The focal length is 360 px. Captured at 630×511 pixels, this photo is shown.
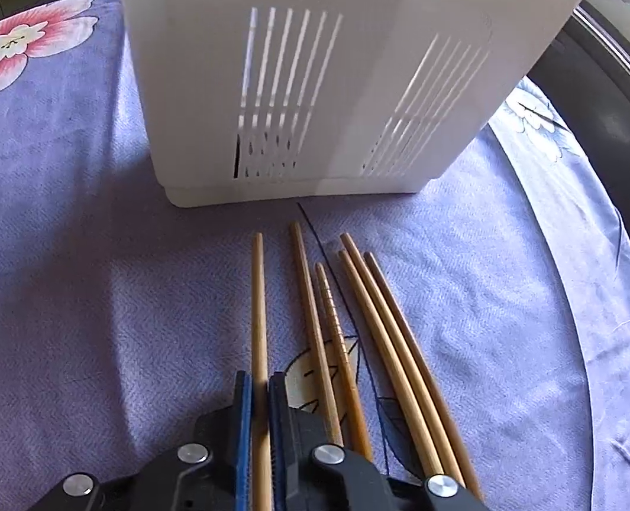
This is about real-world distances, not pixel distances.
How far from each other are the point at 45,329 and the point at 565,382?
261mm

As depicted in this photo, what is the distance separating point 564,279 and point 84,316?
264mm

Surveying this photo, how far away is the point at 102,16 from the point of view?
20.7cm

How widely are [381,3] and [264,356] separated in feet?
0.379

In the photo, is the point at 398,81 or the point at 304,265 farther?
the point at 304,265

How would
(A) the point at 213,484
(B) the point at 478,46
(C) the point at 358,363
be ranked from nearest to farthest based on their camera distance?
(A) the point at 213,484 < (B) the point at 478,46 < (C) the point at 358,363

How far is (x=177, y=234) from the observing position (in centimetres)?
14.3

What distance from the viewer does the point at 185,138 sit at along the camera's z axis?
4.30 inches

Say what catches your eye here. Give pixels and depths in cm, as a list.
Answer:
- worktop (25, 292): 11.5 cm
- white holder (320, 56): 9.1 cm

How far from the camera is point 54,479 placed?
8.8 cm

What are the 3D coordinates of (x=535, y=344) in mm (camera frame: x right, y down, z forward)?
(123, 44, 169)

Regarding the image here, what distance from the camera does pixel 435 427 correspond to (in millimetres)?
129

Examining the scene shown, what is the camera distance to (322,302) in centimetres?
14.6

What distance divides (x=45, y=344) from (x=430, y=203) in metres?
0.192

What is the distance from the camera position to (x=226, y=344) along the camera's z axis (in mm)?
130

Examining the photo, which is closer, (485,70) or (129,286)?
(485,70)

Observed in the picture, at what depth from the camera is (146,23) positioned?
0.067 m

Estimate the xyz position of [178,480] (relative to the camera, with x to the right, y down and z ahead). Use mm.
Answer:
(-27, 47, 62)
